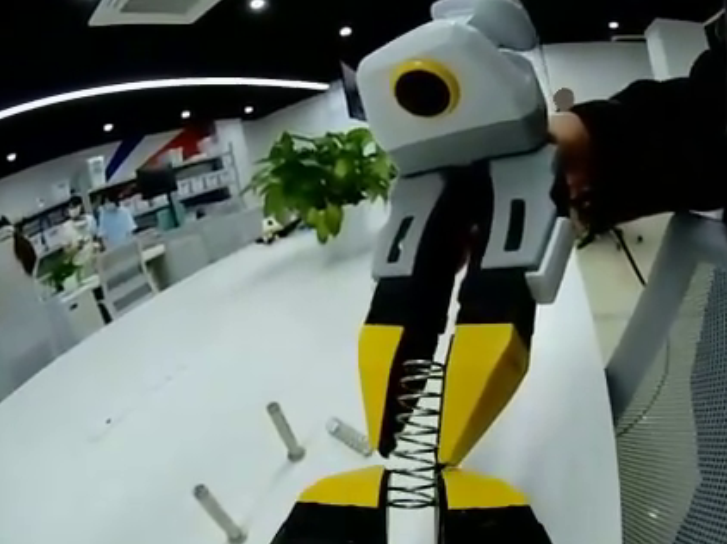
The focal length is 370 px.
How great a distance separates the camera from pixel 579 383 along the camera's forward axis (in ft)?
0.915

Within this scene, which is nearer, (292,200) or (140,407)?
(140,407)

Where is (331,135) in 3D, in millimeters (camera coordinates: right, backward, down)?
(-84, -832, -328)

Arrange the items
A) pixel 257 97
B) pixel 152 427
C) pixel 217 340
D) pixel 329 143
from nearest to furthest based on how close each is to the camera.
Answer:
1. pixel 152 427
2. pixel 217 340
3. pixel 329 143
4. pixel 257 97

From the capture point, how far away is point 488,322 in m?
0.111

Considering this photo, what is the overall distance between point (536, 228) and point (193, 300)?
93.3 centimetres

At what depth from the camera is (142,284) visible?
2.713 m

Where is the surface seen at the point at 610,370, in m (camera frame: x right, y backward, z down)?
(0.235, -0.282, 0.093)

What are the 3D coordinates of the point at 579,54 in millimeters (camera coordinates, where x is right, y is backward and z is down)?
(2828, -3751, -3156)

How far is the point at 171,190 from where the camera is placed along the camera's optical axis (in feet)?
12.681

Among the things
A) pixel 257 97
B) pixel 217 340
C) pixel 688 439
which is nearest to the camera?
pixel 688 439

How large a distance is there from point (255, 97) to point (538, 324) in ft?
22.980

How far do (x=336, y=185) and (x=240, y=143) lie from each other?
22.174 feet

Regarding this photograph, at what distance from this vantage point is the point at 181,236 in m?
2.272

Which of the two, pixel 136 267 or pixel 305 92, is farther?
pixel 305 92

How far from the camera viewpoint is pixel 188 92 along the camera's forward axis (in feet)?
16.039

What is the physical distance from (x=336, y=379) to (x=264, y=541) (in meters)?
0.209

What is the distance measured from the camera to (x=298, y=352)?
1.571 feet

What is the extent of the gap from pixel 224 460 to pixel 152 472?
9.4 cm

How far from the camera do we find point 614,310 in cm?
168.9

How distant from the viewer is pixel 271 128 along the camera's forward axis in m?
6.561

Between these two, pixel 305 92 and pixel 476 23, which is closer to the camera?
pixel 476 23

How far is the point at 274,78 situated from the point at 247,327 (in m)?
5.431
